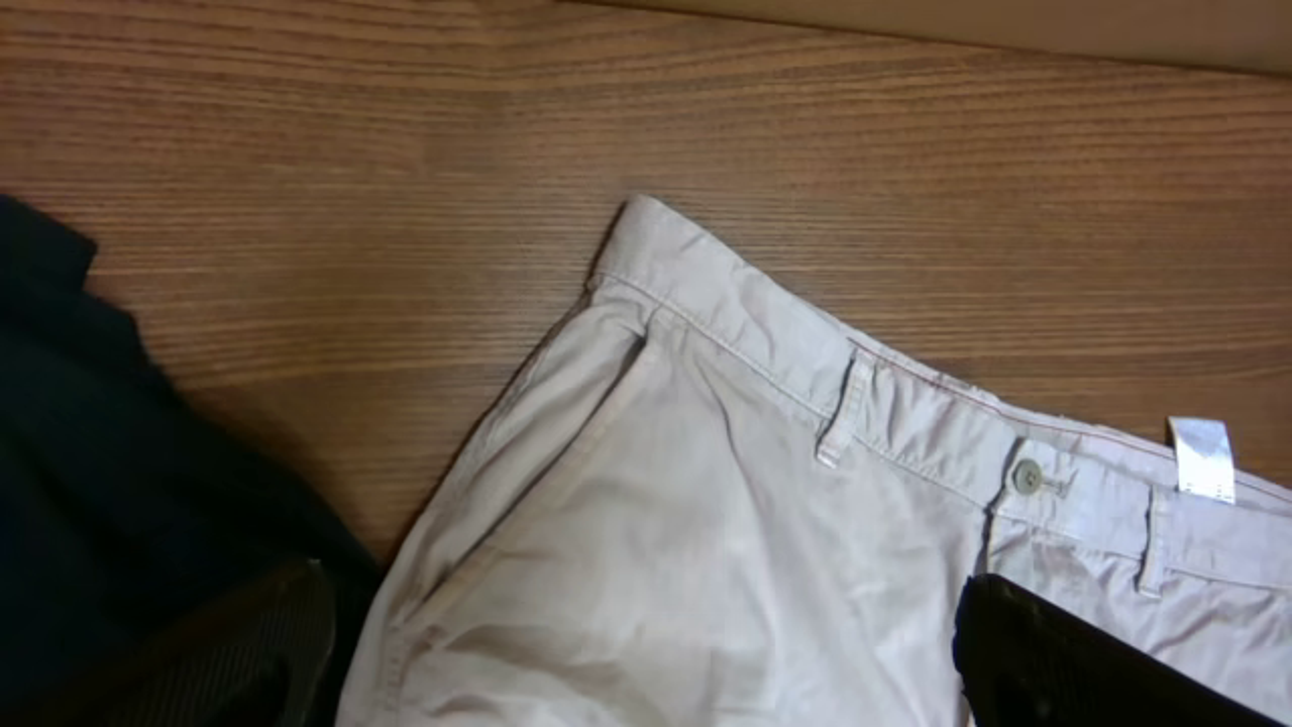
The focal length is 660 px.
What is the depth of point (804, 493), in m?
0.306
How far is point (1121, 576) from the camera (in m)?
0.336
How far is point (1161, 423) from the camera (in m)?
0.348
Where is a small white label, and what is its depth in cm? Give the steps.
Position in the image: (1204, 455)
Edge pixels: (1197, 418), (1210, 498)
Span in pixels = sqrt((1210 - 1197)**2 + (498 - 418)**2) = 81 px
Physical span ~ 4.3 cm
Distance from the camera = focal length * physical span / span in pixels = 660 * 4.3 / 81 = 35.0 cm
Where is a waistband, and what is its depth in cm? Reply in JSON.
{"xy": [939, 427], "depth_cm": 32.2}
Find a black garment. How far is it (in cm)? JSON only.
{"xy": [150, 513], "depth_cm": 23.9}
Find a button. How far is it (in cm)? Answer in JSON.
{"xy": [1030, 477], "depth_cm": 33.0}
